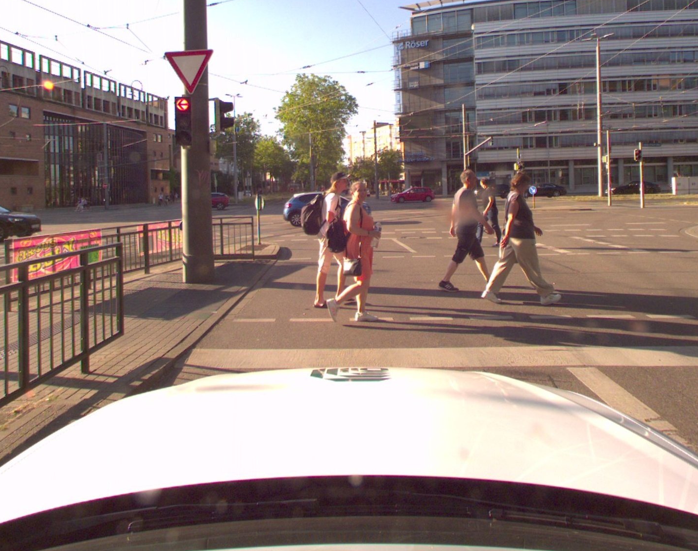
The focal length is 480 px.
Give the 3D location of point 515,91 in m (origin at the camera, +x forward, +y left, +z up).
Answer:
(56.82, -20.96, 22.72)

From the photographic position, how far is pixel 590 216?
21559mm

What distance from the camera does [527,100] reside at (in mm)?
56829

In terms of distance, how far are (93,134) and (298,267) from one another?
68.0 m

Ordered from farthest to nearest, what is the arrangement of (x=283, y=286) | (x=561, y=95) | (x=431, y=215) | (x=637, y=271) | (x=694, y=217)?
(x=561, y=95)
(x=431, y=215)
(x=694, y=217)
(x=637, y=271)
(x=283, y=286)

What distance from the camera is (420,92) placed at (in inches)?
2398

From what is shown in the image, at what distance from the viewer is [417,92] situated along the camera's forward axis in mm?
61351

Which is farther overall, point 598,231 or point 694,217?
point 694,217

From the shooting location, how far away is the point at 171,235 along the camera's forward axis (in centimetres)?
994

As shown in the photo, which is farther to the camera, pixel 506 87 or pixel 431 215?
pixel 506 87

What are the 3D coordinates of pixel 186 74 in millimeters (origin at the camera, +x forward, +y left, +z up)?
(7564, 2763, 3351)

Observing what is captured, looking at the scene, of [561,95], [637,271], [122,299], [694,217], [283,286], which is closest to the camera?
[122,299]

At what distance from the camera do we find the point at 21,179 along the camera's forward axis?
5621 centimetres

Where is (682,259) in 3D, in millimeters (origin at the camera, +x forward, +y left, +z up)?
(9762, -6694, 352)

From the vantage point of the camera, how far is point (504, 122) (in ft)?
190

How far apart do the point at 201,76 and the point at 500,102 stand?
57.3 m

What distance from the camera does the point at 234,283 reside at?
8050 millimetres

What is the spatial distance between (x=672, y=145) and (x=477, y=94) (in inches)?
945

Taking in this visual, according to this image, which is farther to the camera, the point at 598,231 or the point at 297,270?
the point at 598,231

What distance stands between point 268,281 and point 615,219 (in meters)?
17.1

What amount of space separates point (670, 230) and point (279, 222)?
1451cm

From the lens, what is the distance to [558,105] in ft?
186

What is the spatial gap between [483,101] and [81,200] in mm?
51355
